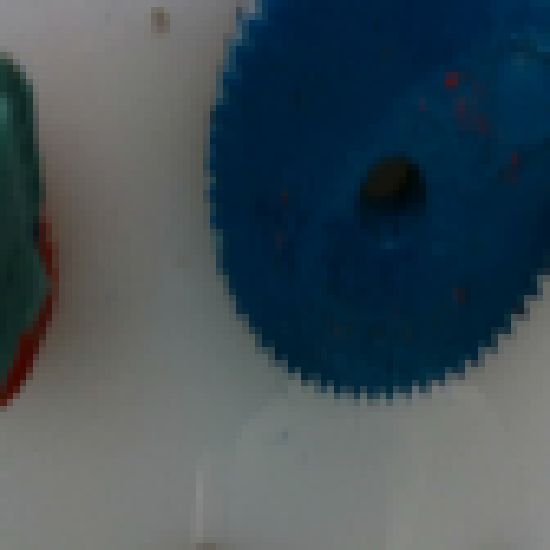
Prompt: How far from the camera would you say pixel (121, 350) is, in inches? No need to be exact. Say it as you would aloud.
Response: Eight inches.

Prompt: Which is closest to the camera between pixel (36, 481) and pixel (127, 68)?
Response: Pixel (127, 68).

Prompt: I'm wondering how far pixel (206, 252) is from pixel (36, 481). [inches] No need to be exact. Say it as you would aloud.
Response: Six inches.

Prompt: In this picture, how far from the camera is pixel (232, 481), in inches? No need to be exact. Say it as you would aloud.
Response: Nine inches.

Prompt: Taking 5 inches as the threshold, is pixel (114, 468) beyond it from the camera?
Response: Yes.

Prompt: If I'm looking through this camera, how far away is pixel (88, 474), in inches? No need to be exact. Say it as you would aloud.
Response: Nine inches.

